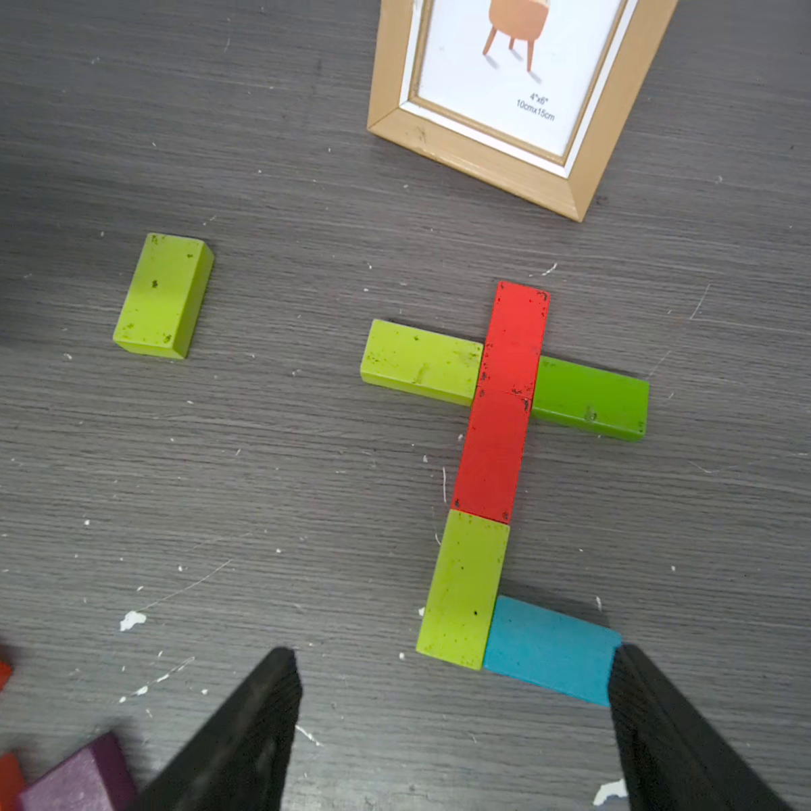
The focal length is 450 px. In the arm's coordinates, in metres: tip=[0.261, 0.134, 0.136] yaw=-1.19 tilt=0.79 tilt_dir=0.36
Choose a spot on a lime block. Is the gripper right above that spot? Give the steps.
Lime block: pixel (463, 590)
Going straight down, the gripper lands at: (458, 619)
Offset right in the image ≈ 0.002 m
Offset up in the image ≈ 0.011 m
Image right, in the arm's axes = (cos(yaw), sin(yaw)) = (cos(-1.19), sin(-1.19)) = (0.372, -0.928)
Image up, in the arm's axes = (-sin(yaw), cos(yaw)) = (0.928, 0.372)
Move = offset right × image right + offset up × image up = 0.002 × (0.372, -0.928) + 0.011 × (0.928, 0.372) = (0.011, 0.002) m
New position = tip + move = (0.261, 0.134) + (0.011, 0.002) = (0.272, 0.136) m
Distance to move = √(0.011² + 0.002²) = 0.011 m
Lined up (within 0.02 m)? 0.011 < 0.02, so yes
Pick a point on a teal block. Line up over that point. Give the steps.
Teal block: pixel (551, 649)
Going straight down, the gripper lands at: (458, 619)
Offset right in the image ≈ 0.041 m
Offset up in the image ≈ -0.011 m
Image right, in the arm's axes = (cos(yaw), sin(yaw)) = (cos(-1.19), sin(-1.19)) = (0.372, -0.928)
Image up, in the arm's axes = (-sin(yaw), cos(yaw)) = (0.928, 0.372)
Move = offset right × image right + offset up × image up = 0.041 × (0.372, -0.928) + (-0.011) × (0.928, 0.372) = (0.005, -0.042) m
New position = tip + move = (0.261, 0.134) + (0.005, -0.042) = (0.266, 0.092) m
Distance to move = √(0.005² + (-0.042)²) = 0.042 m
Already lined up (within 0.02 m)? 0.042 ≥ 0.02, so no
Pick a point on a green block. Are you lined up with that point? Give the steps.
Green block: pixel (591, 401)
Going straight down, the gripper lands at: (458, 619)
Offset right in the image ≈ 0.066 m
Offset up in the image ≈ 0.095 m
Image right, in the arm's axes = (cos(yaw), sin(yaw)) = (cos(-1.19), sin(-1.19)) = (0.372, -0.928)
Image up, in the arm's axes = (-sin(yaw), cos(yaw)) = (0.928, 0.372)
Move = offset right × image right + offset up × image up = 0.066 × (0.372, -0.928) + 0.095 × (0.928, 0.372) = (0.113, -0.026) m
New position = tip + move = (0.261, 0.134) + (0.113, -0.026) = (0.374, 0.108) m
Distance to move = √(0.113² + (-0.026)²) = 0.116 m
Lined up (within 0.02 m)? 0.116 ≥ 0.02, so no
